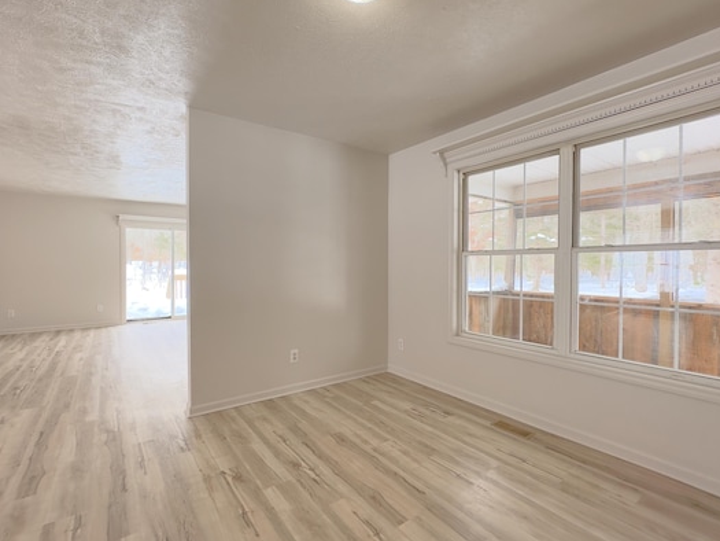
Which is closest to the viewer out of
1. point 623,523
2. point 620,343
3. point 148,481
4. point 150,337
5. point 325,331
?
point 623,523

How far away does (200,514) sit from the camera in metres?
1.76

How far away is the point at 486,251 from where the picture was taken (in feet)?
10.5

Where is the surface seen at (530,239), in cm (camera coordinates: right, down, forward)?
(140, -25, 292)

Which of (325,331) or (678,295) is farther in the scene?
(325,331)

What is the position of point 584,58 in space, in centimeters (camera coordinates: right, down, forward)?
(136, -129, 215)

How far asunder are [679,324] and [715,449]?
2.26ft

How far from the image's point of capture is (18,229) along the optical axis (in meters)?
6.14

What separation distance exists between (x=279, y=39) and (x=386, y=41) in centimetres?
59

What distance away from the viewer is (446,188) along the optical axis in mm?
3428

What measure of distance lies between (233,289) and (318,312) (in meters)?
0.89

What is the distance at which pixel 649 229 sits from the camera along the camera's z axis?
7.47 feet

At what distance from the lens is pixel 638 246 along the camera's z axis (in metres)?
2.27

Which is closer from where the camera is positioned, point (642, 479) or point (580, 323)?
point (642, 479)

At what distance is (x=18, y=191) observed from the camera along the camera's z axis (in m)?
6.04

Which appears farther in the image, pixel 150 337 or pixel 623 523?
pixel 150 337

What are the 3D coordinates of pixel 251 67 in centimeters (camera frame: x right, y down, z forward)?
(-69, -129, 227)

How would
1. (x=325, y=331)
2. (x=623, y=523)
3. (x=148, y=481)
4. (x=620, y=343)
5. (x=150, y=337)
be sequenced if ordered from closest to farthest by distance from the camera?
(x=623, y=523) < (x=148, y=481) < (x=620, y=343) < (x=325, y=331) < (x=150, y=337)

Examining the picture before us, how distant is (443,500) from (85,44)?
3.19 meters

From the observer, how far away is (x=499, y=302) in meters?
3.18

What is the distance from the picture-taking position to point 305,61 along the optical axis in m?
2.19

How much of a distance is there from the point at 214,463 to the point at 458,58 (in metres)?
2.90

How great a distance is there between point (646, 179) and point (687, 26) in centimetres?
83
